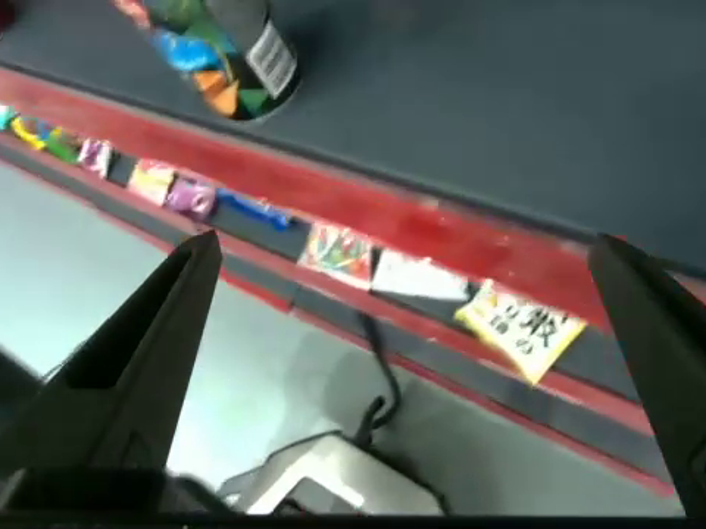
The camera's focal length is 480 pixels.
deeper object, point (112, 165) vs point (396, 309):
point (112, 165)
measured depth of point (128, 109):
355 millimeters
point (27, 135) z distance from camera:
1104 millimeters
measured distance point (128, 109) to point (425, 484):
1021 millimeters
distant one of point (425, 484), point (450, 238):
point (425, 484)
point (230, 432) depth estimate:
1332 millimeters
